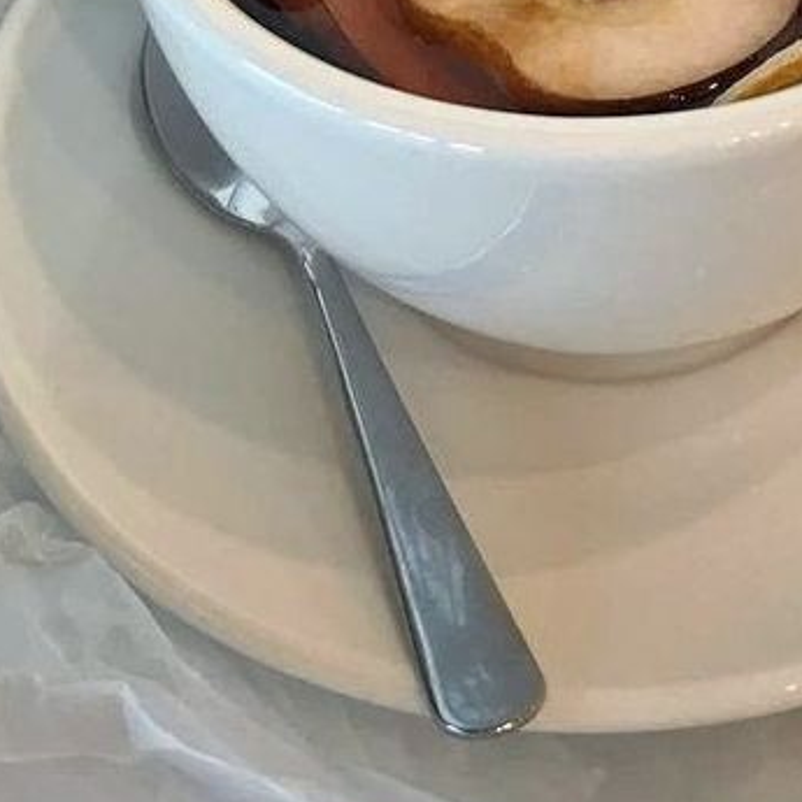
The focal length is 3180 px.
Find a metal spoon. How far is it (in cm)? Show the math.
Pixel: (394, 456)
Edges: (149, 38), (519, 721)
Size in the image = √((519 − 149)² + (721 − 38)²) = 777 px
Physical size ≈ 8.4 cm
Distance from the camera = focal length × physical size / size in the image = 3180 × 8.4 / 777 = 34.4 cm
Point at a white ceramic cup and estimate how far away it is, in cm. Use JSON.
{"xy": [761, 156], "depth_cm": 32.2}
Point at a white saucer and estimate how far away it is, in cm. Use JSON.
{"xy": [568, 477], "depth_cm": 35.8}
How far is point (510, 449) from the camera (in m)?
0.361
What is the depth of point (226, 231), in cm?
38.0
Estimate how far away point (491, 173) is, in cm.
32.2
